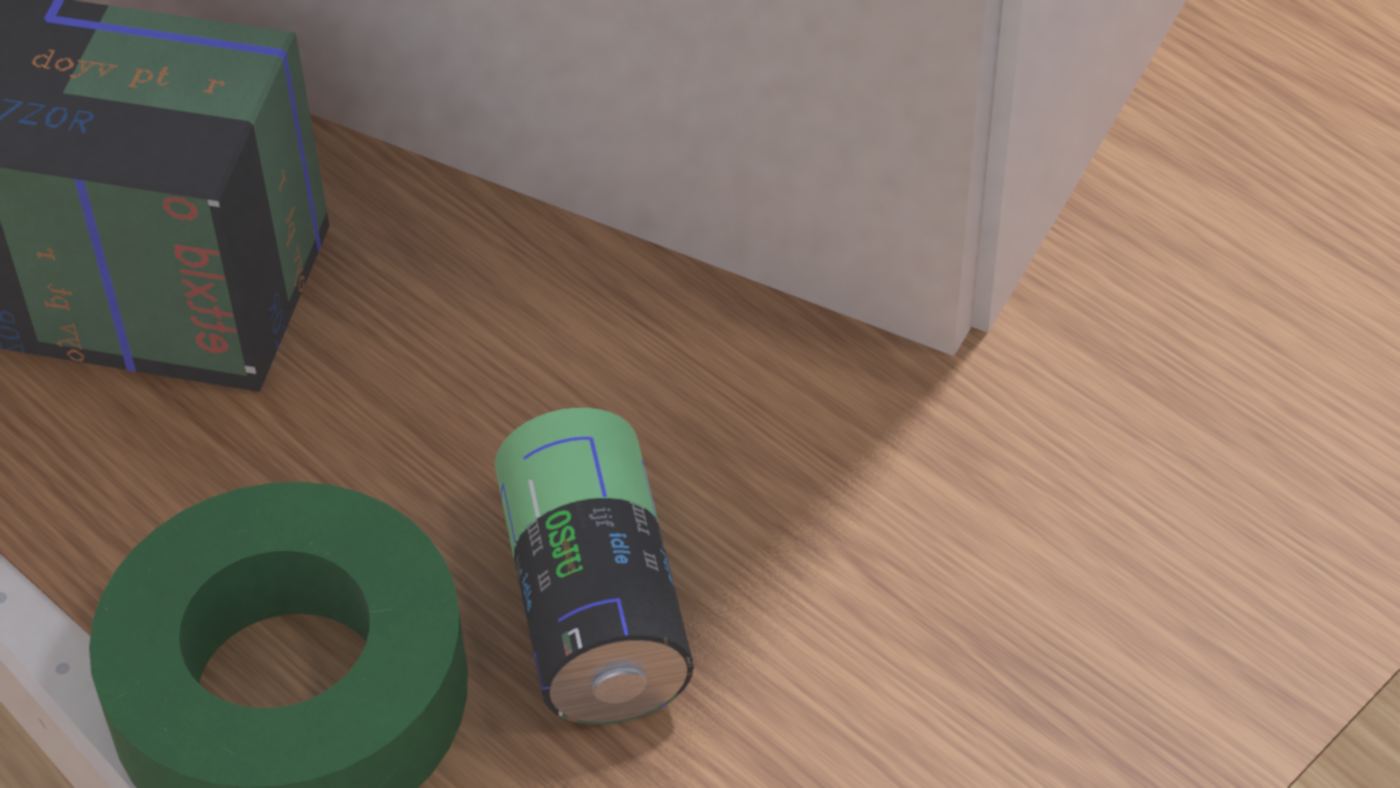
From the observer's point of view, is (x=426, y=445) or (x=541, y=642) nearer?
(x=541, y=642)

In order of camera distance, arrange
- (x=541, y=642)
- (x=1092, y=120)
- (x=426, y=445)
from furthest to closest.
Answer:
(x=1092, y=120)
(x=426, y=445)
(x=541, y=642)

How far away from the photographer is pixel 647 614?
45.0cm

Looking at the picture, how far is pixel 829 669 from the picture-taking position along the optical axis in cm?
47.2

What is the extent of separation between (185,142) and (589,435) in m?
0.09

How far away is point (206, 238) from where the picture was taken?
480 mm

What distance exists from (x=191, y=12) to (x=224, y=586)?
0.471 ft

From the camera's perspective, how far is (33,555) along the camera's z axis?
49.0 cm

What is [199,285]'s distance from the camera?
491mm

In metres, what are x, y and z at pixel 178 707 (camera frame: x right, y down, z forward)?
(-0.086, 0.052, 0.446)

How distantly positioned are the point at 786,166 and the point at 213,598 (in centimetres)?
13.1

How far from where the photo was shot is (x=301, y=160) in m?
0.52

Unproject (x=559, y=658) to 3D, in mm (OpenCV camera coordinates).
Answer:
(-23, 44, 448)

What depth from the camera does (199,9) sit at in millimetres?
553

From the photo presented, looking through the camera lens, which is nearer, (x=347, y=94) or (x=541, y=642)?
(x=541, y=642)

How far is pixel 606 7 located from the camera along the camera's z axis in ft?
1.62

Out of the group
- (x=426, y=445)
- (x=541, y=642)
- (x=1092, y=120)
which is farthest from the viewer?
(x=1092, y=120)

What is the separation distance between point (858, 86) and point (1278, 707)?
0.13 meters

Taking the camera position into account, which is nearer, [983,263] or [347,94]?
[983,263]

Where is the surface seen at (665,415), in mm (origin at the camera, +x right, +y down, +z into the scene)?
(-6, 4, 508)

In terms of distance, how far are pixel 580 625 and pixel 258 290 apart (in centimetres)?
10.0

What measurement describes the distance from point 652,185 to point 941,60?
0.08 meters

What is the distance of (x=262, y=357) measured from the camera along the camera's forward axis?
51.0cm
